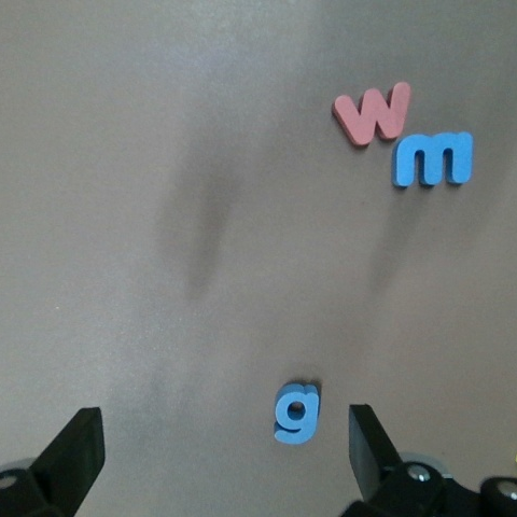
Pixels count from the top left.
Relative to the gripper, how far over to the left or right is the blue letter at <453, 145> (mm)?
107 to the right
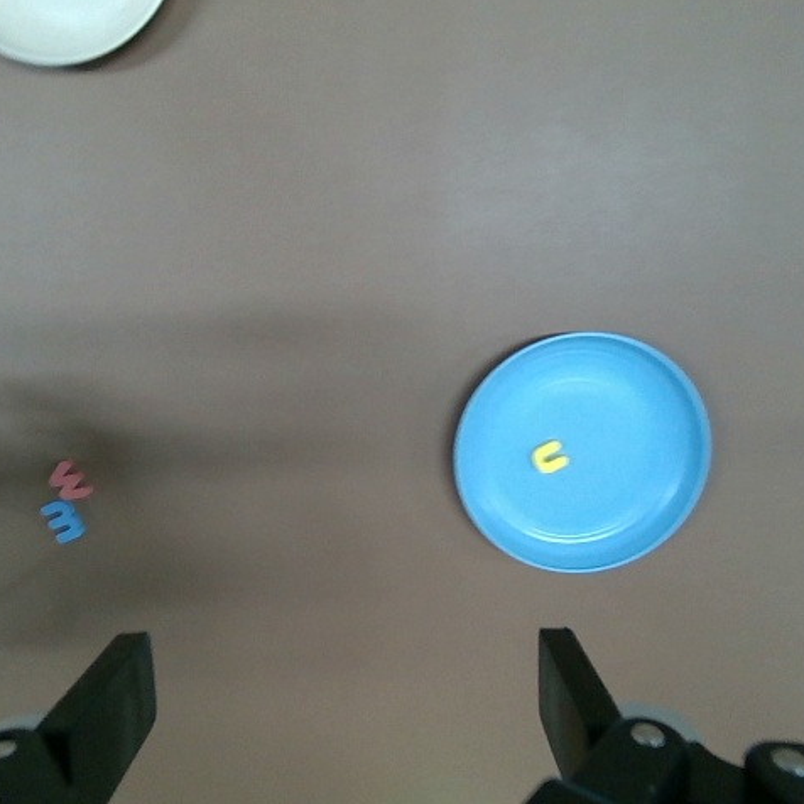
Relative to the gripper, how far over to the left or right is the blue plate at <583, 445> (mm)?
170 to the right
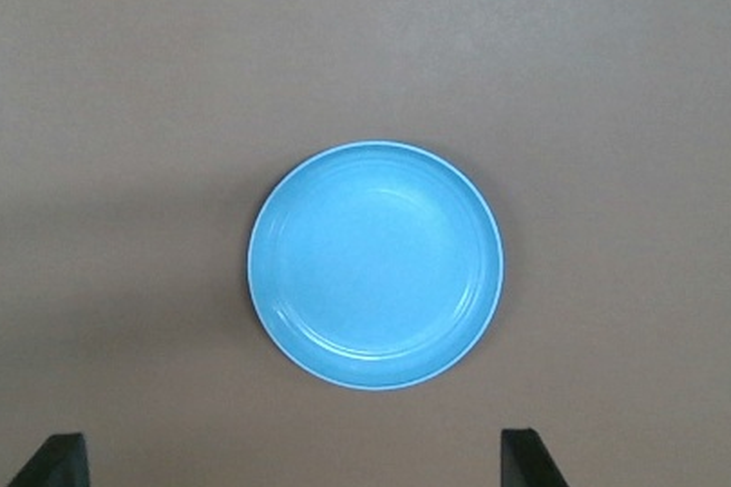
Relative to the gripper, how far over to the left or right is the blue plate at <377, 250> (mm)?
42 to the right
